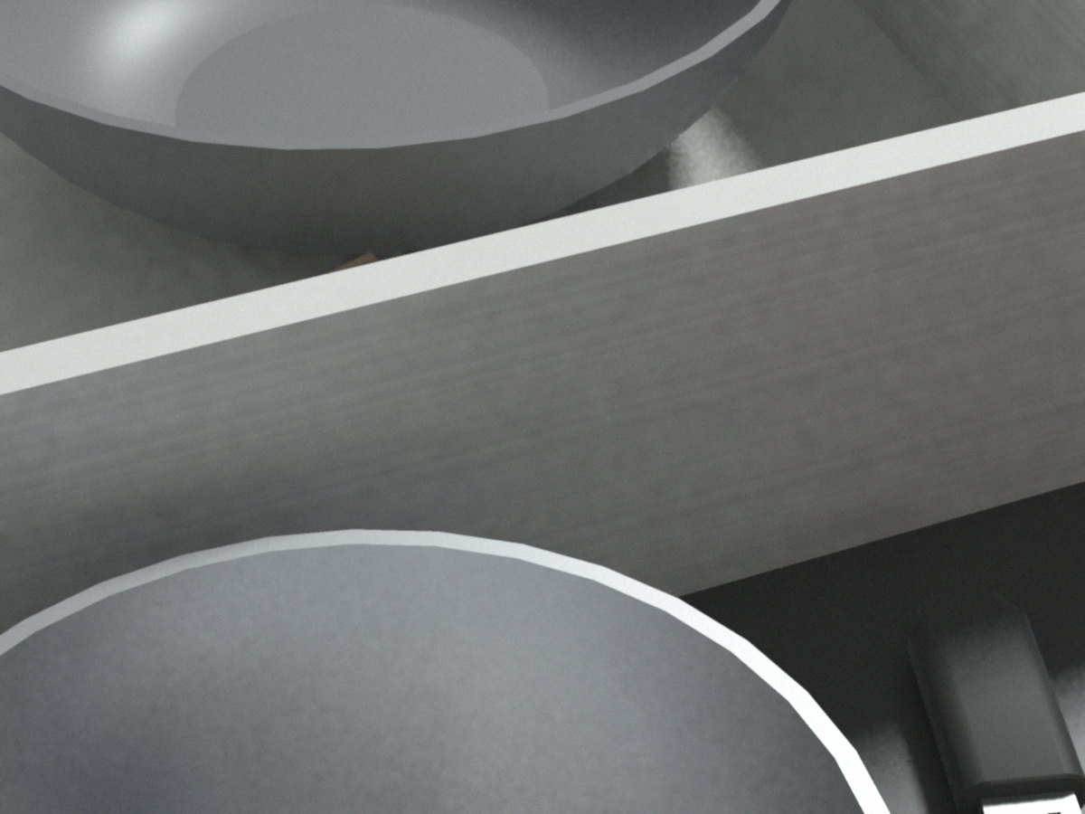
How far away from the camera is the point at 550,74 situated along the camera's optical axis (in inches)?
22.74

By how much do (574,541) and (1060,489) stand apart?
91mm

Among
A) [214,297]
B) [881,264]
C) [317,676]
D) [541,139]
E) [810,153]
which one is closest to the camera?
[317,676]

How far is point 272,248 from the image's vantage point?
513 millimetres

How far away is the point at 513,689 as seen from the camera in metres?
0.412

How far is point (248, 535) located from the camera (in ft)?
1.403

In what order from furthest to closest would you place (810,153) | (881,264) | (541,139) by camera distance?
(810,153) → (541,139) → (881,264)

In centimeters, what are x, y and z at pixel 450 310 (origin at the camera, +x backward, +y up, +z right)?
(-41.6, 1.4, -1.3)

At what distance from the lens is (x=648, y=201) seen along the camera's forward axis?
0.429 m

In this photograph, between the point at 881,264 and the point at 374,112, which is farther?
the point at 374,112

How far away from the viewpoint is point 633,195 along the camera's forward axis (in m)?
0.553

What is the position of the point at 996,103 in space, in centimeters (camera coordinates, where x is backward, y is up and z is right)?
(-55.7, 5.9, 8.8)

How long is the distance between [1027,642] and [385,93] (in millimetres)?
191

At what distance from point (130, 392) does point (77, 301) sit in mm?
130

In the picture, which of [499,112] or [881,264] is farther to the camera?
[499,112]

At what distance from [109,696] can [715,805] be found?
0.281 ft

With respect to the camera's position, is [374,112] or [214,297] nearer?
[214,297]

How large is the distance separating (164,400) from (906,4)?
233 millimetres

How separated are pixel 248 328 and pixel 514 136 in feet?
0.281

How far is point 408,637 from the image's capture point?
41.2 centimetres

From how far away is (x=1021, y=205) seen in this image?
0.447m

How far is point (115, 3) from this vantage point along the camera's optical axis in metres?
0.585

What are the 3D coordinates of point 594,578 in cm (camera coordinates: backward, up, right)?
(-40.0, -2.4, 0.7)
